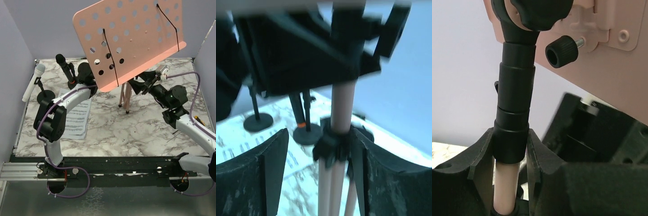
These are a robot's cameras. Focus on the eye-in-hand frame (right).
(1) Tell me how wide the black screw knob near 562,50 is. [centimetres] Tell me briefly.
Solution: roughly 1.9 cm
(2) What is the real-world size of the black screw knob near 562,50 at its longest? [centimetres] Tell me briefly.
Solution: Around 2.8 cm long.
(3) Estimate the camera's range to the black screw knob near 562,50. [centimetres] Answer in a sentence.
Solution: I'd say 11.8 cm.
